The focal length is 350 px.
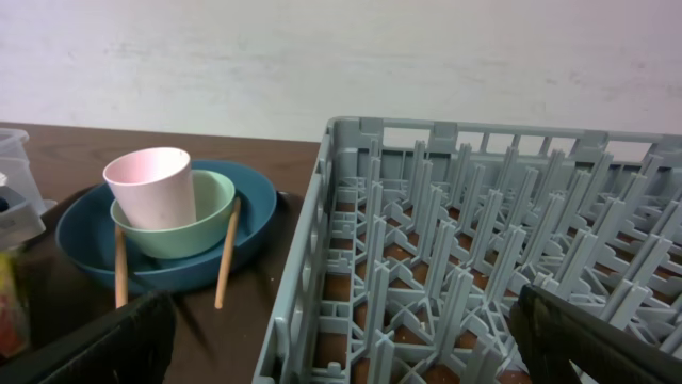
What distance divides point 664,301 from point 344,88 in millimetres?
474

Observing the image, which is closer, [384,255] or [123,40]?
[384,255]

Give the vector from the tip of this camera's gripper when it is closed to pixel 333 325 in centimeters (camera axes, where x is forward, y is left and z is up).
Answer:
(18.1, 0.4, -7.3)

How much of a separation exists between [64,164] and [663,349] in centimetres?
72.5

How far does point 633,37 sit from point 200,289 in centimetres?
68.7

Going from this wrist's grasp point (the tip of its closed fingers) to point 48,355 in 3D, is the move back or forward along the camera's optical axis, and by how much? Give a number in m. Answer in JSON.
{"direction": "back", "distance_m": 0.035}

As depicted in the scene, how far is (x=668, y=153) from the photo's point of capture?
44.3cm

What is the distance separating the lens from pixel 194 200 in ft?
1.134

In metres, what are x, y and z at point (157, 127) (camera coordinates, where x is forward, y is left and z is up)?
(0.632, 0.332, 0.116)

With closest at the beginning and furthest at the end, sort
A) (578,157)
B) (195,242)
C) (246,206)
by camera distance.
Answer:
(195,242) → (246,206) → (578,157)

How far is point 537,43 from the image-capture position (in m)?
0.529

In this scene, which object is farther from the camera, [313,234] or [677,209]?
[677,209]

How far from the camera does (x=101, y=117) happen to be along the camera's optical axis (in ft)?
2.067

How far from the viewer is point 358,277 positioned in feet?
1.057

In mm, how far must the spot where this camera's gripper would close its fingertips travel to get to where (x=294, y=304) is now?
107

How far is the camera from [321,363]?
0.256 metres

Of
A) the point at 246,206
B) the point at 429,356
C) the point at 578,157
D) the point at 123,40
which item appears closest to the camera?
the point at 429,356

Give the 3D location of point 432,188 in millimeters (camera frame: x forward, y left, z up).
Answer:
(320, -87, 2)

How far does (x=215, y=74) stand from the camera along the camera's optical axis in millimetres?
577

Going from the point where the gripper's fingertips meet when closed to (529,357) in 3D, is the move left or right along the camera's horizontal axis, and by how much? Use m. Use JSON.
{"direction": "right", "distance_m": 0.050}

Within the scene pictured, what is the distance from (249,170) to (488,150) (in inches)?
15.58

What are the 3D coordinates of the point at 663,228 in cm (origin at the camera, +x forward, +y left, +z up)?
(30.2, -28.7, -3.4)

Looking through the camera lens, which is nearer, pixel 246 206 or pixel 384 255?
pixel 384 255

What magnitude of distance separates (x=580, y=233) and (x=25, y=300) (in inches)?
18.23

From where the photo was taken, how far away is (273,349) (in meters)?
0.169

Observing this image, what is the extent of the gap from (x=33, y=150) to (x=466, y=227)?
2.176 feet

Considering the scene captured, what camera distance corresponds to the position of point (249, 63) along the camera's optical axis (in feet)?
1.854
